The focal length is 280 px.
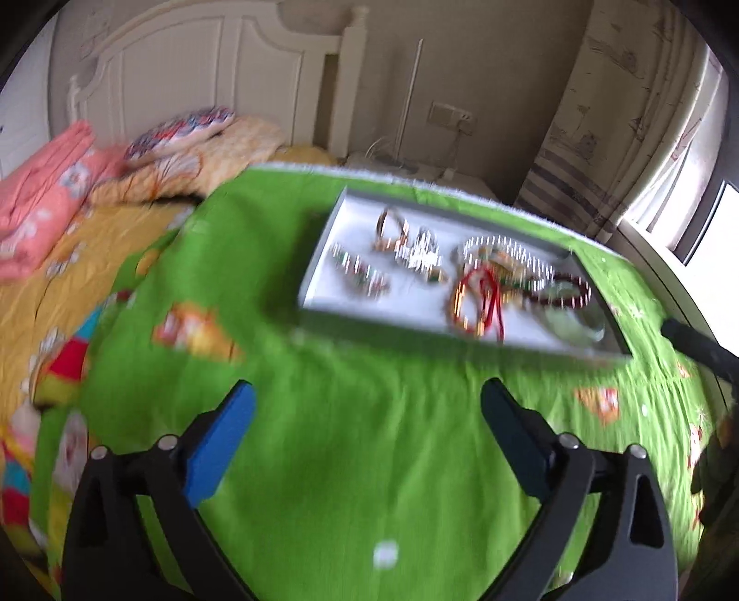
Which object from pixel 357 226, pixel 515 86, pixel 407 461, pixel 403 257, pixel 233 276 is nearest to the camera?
pixel 407 461

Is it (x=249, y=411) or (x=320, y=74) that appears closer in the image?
(x=249, y=411)

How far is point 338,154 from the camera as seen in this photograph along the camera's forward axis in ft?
2.996

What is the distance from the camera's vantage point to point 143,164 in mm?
546

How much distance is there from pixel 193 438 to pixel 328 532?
0.082 m

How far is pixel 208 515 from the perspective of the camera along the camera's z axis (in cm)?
9.4

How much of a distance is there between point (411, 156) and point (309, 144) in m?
0.375

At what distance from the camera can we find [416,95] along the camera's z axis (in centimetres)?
77.8

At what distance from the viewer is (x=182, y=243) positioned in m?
0.217

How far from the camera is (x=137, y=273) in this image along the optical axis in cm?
28.2

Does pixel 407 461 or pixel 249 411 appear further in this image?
pixel 407 461

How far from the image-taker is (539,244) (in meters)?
0.294

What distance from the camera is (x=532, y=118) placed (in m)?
0.765

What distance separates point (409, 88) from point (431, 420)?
0.962 metres

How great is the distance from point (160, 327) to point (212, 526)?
0.435 ft

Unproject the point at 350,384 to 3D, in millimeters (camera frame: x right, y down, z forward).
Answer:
(-10, 47, 162)

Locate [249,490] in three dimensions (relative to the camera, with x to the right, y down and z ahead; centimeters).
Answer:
(-5.8, 9.1, 10.9)
